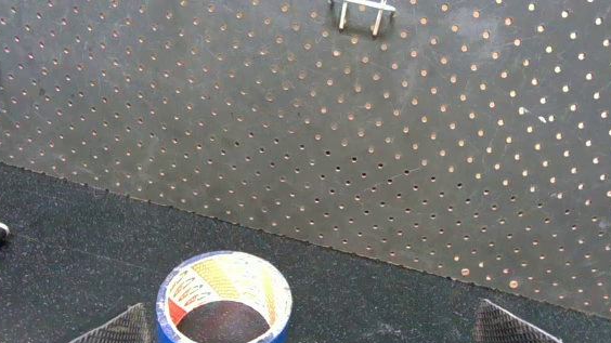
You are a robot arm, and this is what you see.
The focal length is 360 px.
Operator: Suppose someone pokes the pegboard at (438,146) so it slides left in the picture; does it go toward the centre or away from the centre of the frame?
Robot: Toward the centre.
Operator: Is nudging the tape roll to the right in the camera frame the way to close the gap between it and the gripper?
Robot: Yes.
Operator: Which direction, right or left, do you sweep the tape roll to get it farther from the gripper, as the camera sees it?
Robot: Left.
